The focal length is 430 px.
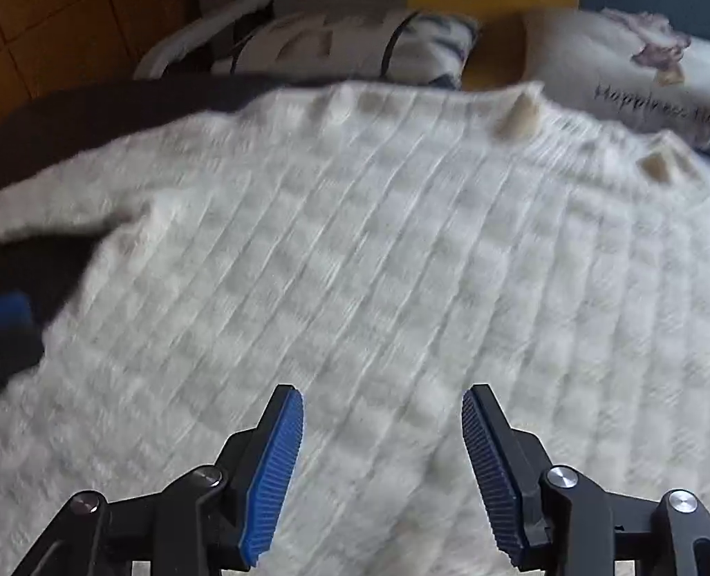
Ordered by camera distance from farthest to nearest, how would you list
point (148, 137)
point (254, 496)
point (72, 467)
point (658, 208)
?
point (148, 137) → point (658, 208) → point (72, 467) → point (254, 496)

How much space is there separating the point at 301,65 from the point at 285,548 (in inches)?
30.06

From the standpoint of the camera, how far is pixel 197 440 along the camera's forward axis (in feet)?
0.48

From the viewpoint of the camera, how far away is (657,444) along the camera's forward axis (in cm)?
11.9

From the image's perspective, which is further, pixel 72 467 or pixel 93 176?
pixel 93 176

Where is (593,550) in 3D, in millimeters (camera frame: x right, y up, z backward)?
(39, -44, -52)

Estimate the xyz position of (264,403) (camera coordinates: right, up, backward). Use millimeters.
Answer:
(-34, -43, -153)

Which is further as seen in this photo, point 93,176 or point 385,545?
point 93,176

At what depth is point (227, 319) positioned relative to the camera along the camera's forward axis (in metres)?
0.18

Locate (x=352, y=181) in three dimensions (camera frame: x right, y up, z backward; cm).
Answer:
(-0.2, 5.9, -23.3)

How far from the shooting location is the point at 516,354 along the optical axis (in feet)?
0.50

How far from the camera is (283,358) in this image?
6.54 inches

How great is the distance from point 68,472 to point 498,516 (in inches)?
6.51

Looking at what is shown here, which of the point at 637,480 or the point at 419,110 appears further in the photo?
the point at 419,110

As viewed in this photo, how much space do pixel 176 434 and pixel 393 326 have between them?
0.10 metres

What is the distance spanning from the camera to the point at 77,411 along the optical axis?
0.15 m

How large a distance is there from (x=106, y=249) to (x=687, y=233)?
1.052 ft

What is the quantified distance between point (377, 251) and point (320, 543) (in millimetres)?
128

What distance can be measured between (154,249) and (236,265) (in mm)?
54

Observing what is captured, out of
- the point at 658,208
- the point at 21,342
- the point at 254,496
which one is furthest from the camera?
the point at 658,208

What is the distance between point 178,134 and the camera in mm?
301

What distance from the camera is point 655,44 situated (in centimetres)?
51.3

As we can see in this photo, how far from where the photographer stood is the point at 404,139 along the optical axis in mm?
252
